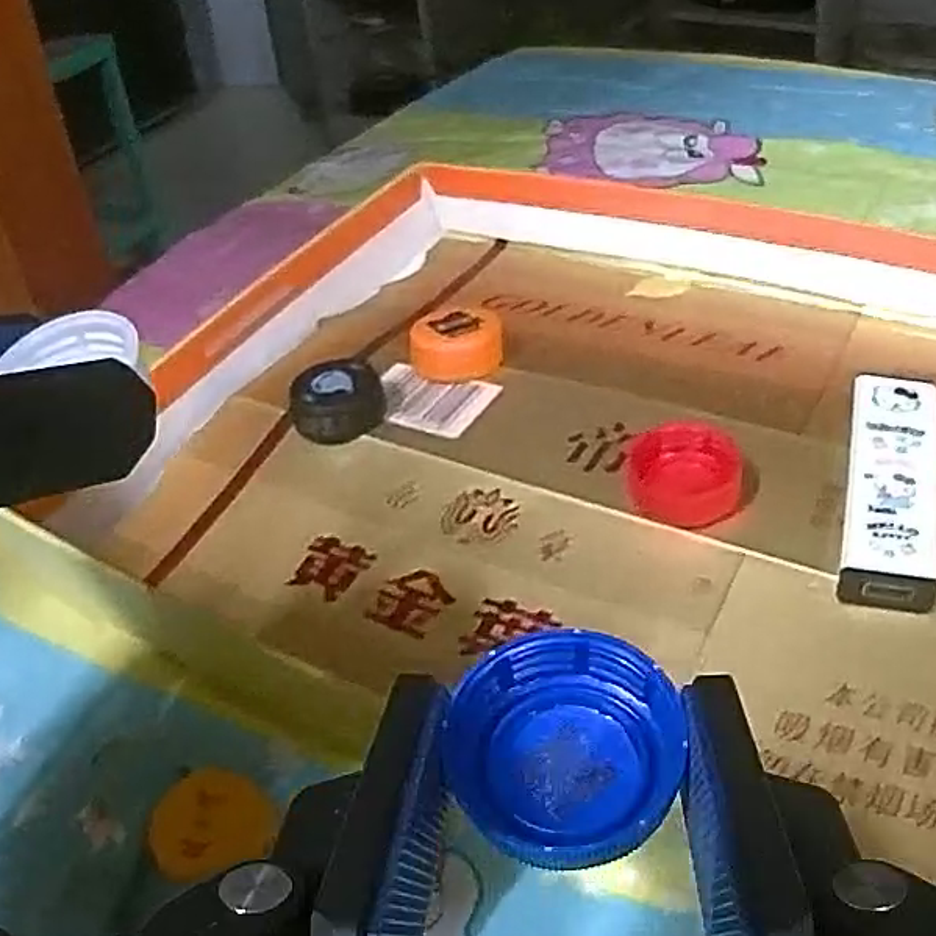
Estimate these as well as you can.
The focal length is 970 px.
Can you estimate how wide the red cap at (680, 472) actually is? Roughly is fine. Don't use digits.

thirty-one millimetres

